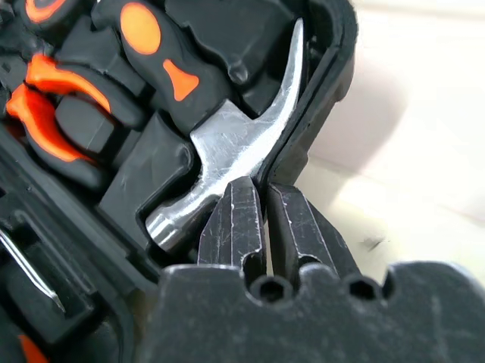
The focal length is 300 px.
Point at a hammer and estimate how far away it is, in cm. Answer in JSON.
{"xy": [233, 144], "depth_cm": 12.1}
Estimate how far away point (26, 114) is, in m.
0.16
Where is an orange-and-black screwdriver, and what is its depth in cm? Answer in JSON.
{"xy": [192, 86], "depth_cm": 12.8}
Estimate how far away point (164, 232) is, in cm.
12.3
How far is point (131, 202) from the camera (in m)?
0.13
